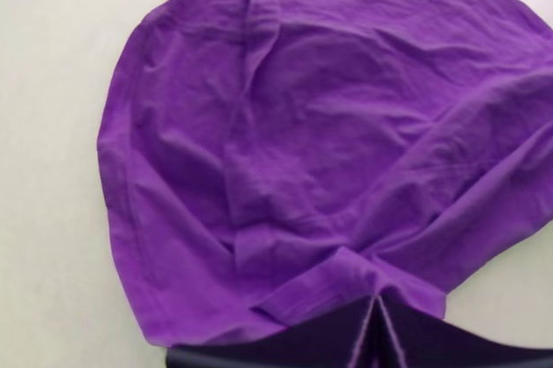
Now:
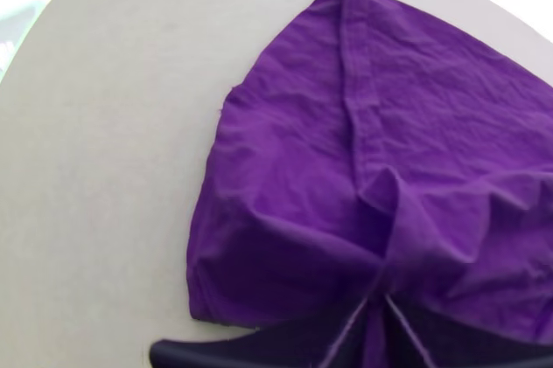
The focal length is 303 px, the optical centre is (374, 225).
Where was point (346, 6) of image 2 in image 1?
out of view
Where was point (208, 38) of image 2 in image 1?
out of view
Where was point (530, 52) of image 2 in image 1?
out of view
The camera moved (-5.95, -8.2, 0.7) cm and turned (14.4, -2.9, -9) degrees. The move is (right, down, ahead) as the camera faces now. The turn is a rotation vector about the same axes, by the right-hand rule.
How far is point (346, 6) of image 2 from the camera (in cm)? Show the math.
In image 1: out of view, so can't triangulate
Depth ≈ 18.6 cm
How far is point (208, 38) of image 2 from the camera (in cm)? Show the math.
In image 1: out of view, so can't triangulate
Depth ≈ 15.0 cm
